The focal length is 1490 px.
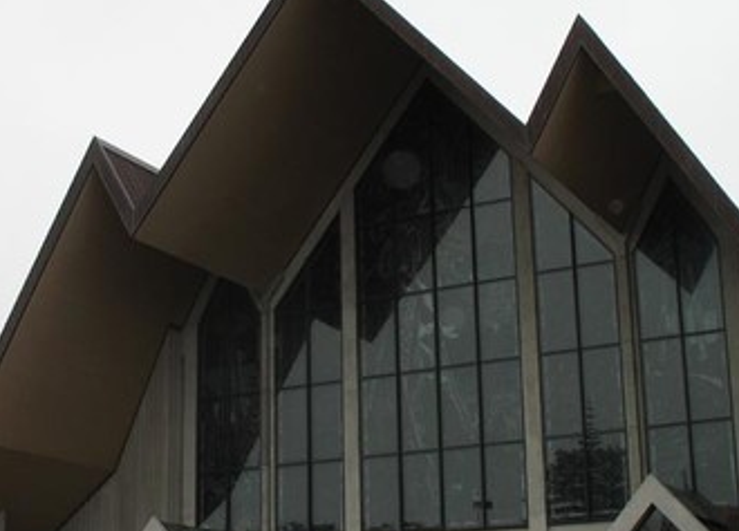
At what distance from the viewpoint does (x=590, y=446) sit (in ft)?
97.2

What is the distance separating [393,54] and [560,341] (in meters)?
7.19

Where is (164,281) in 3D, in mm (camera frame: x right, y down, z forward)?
(-4741, 361, 34169)

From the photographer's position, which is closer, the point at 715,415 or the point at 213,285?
the point at 715,415

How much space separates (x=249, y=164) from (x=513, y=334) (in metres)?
6.67

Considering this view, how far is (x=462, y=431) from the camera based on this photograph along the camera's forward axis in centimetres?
3093

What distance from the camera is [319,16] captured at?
30.5m

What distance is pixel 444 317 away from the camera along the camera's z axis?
31752mm

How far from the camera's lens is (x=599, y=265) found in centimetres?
3038

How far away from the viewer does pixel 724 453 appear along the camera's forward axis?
93.3 feet

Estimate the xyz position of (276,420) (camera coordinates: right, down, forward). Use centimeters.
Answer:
(-208, 346, 3317)

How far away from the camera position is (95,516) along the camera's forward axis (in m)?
34.8

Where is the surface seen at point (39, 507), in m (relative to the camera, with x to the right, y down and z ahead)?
(-7.80, 5.72, 34.62)

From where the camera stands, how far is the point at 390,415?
31821 mm

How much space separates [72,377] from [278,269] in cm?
529

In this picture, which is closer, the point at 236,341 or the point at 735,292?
the point at 735,292

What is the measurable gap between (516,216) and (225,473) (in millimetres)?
8826

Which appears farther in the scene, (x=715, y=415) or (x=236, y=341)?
(x=236, y=341)

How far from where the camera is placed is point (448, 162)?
32746 millimetres

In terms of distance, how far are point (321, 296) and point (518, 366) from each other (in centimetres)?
520

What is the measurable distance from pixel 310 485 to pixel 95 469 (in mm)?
5493
